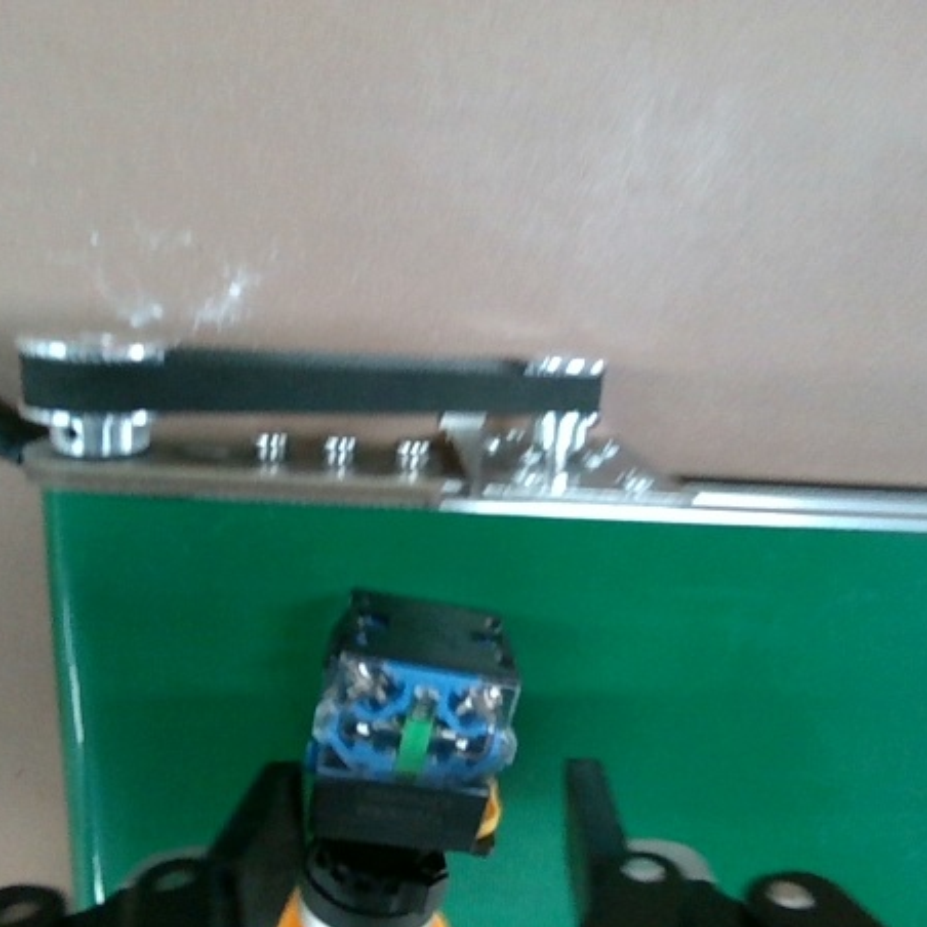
measured fingertip distance to the yellow-orange-capped button (millimetres) = 44
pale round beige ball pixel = Not found
